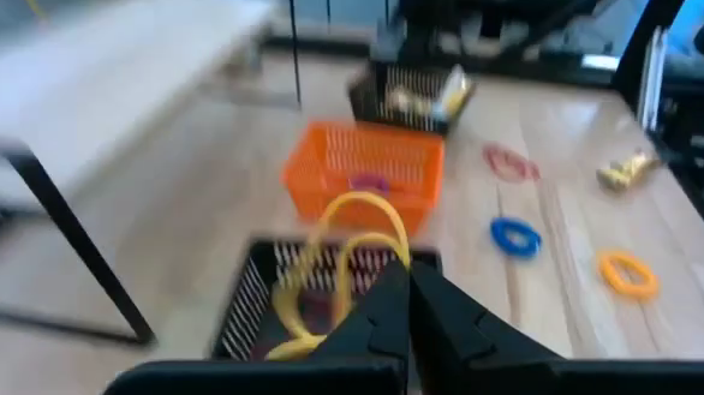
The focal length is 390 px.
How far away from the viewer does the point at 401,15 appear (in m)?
0.66

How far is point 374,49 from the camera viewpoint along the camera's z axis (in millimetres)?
713

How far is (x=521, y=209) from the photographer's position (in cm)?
43.5

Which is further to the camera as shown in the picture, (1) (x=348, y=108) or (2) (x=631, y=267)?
(1) (x=348, y=108)

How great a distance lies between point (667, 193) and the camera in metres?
0.46

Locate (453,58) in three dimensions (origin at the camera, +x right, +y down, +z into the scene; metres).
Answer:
(0.183, -0.251, 0.697)

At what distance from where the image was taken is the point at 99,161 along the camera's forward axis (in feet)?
0.78

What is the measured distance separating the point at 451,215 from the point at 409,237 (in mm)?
61

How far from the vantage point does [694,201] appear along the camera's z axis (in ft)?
1.49

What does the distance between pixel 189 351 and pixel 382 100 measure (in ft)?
1.21

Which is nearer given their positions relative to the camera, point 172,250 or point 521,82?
point 172,250

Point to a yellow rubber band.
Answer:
(342, 228)

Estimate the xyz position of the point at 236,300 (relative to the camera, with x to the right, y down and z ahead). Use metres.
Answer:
(-0.084, 0.075, 0.284)

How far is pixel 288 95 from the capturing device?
2.016 feet

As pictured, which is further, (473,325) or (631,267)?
(631,267)

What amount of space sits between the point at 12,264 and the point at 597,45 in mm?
999

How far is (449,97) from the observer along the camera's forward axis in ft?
1.67

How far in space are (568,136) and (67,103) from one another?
58.4 centimetres
